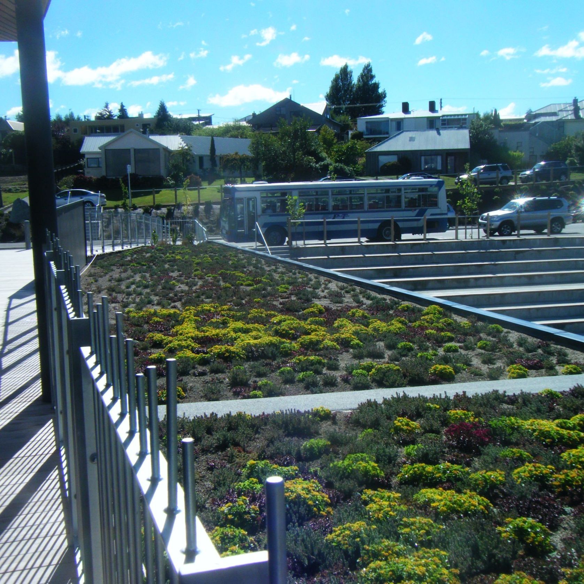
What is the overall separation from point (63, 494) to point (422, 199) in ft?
92.0

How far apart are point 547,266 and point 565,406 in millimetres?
17864

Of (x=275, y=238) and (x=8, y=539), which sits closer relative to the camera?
(x=8, y=539)

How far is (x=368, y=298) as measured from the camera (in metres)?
13.3

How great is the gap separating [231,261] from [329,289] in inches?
212

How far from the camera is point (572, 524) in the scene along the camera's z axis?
13.0ft

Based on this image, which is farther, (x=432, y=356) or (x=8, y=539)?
(x=432, y=356)

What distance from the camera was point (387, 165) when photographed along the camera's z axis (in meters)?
66.8

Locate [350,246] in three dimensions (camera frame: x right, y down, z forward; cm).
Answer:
(203, -160, 2306)

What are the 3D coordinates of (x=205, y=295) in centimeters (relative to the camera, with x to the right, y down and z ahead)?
(-176, 7, 1341)

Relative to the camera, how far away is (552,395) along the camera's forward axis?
6.45 m

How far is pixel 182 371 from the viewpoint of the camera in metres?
7.86

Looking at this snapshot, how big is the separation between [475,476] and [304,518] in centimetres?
122

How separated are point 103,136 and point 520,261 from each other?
2385 inches

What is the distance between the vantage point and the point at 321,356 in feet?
28.3

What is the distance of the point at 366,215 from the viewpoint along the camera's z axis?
29938 millimetres

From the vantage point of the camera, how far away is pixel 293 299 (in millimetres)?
13219

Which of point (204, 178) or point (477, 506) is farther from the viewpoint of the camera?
point (204, 178)

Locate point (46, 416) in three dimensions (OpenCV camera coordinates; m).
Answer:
(-2.15, 1.09, 5.79)

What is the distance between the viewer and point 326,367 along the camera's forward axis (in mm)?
8117

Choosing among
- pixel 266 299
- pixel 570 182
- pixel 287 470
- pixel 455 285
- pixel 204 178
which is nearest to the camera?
pixel 287 470

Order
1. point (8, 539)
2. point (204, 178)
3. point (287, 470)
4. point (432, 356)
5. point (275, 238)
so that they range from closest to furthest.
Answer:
point (8, 539), point (287, 470), point (432, 356), point (275, 238), point (204, 178)

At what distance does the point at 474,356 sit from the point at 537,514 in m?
5.02
